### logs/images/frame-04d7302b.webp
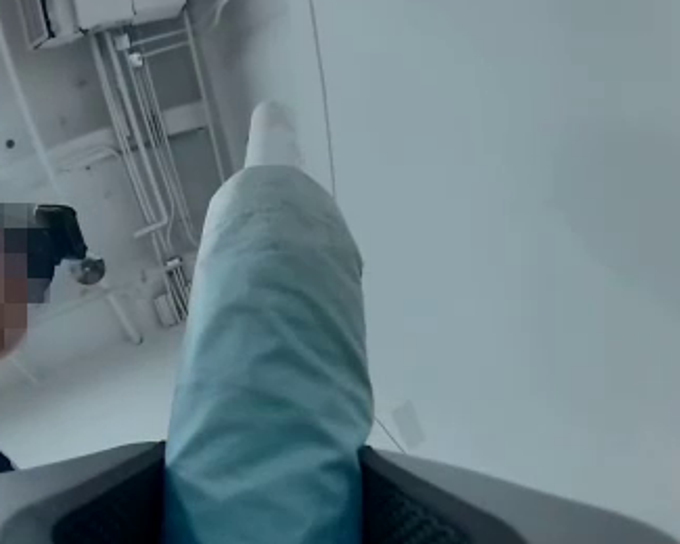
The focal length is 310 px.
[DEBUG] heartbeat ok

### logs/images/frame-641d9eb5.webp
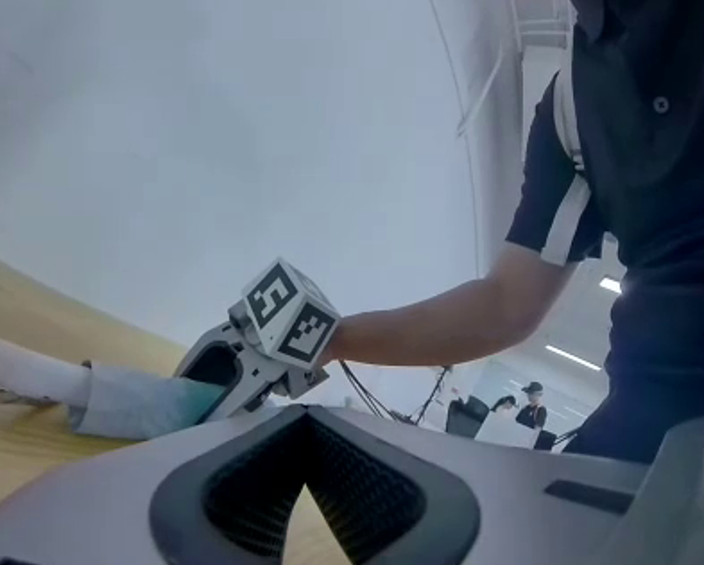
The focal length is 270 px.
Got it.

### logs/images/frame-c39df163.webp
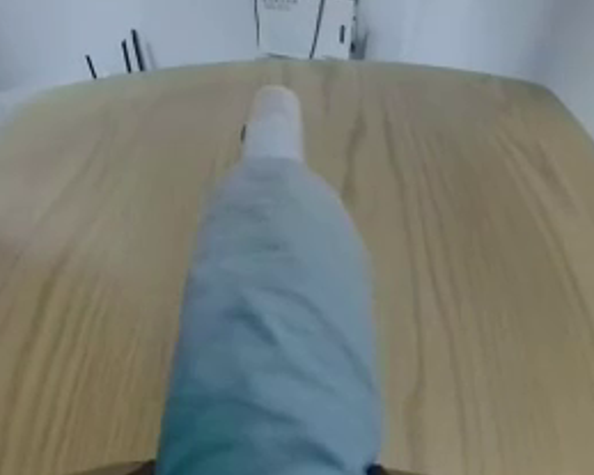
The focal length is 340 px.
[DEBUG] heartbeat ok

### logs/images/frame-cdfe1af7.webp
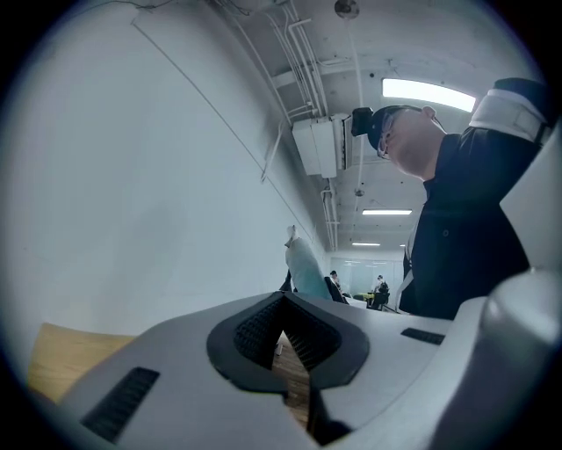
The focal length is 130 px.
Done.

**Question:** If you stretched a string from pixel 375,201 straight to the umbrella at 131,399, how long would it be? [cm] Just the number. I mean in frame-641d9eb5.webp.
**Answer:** 83.8

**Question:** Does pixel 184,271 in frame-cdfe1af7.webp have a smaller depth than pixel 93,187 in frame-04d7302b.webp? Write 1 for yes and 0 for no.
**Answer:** 1

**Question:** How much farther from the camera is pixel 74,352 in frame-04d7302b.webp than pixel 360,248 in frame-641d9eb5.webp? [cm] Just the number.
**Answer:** 77.6

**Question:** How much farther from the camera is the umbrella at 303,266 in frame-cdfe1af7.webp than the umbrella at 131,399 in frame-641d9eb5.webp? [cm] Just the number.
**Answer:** 8.8

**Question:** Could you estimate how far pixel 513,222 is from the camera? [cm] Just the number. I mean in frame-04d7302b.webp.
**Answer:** 72.8

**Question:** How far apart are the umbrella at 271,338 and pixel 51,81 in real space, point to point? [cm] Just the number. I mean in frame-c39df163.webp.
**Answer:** 153.7

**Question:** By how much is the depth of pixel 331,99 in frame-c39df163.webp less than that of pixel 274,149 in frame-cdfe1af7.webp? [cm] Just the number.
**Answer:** 109.5

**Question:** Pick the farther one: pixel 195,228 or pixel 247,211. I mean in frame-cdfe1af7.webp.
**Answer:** pixel 247,211

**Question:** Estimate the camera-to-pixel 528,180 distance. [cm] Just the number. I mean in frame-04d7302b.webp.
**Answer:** 66.0

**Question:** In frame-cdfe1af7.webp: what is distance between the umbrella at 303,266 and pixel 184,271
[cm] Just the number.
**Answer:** 72.0

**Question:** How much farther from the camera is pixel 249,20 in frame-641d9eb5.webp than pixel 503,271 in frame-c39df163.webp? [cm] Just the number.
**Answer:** 18.0

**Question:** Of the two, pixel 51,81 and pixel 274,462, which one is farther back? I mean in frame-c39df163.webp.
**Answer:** pixel 51,81

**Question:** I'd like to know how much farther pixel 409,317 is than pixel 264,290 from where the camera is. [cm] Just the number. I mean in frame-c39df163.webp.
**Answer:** 6.8

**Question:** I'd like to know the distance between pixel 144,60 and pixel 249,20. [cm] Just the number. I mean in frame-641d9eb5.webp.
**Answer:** 22.8

